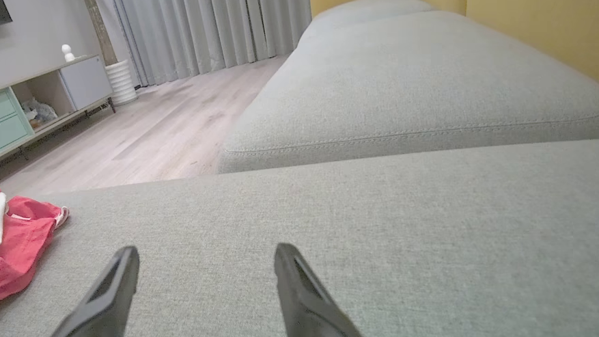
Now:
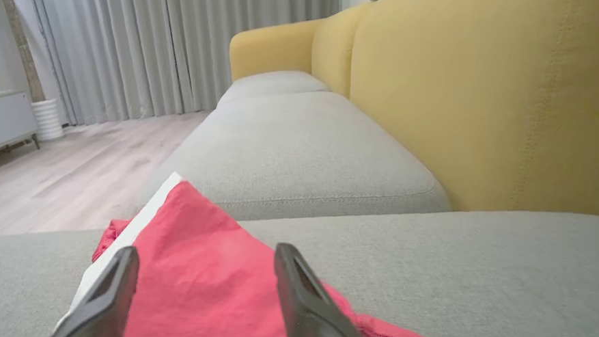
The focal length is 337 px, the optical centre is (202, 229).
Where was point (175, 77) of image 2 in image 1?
[246, 22]
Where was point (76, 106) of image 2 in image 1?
[146, 66]
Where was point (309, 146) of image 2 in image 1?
[435, 68]
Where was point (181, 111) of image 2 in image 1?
[253, 59]
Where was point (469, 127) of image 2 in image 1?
out of view
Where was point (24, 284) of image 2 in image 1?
[123, 233]
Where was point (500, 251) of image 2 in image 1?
out of view
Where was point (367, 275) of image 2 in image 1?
[583, 213]
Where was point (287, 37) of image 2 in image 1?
out of view
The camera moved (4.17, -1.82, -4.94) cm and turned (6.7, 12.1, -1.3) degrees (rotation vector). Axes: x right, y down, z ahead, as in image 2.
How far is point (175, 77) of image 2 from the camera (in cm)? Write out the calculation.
Match in image 1: (246, 22)
Lens distortion: small
Without the rotation = (246, 22) rotated by (-6.7, -12.1, 1.3) degrees = (178, 74)
Disparity in x = 178 − 175 = 3 px, too small to triangulate
Depth ≈ 343.4 cm
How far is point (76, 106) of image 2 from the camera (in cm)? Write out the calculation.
Match in image 1: (146, 66)
Lens distortion: small
Without the rotation = (146, 66) rotated by (-6.7, -12.1, 1.3) degrees = (77, 103)
Disparity in y = 103 − 106 = -3 px, too small to triangulate
Depth ≈ 372.3 cm
